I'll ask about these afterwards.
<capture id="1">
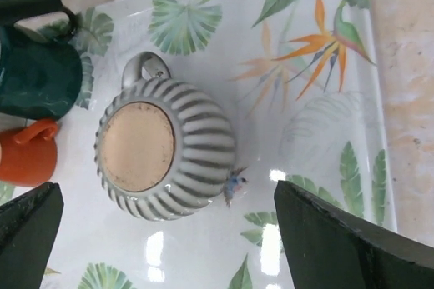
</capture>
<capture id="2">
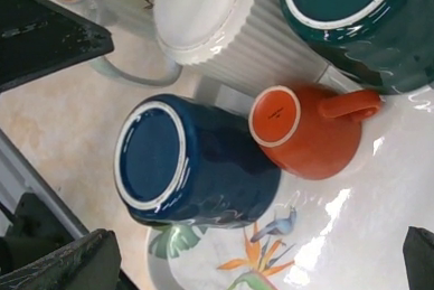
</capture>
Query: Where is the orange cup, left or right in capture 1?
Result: left
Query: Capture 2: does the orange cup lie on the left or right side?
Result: right
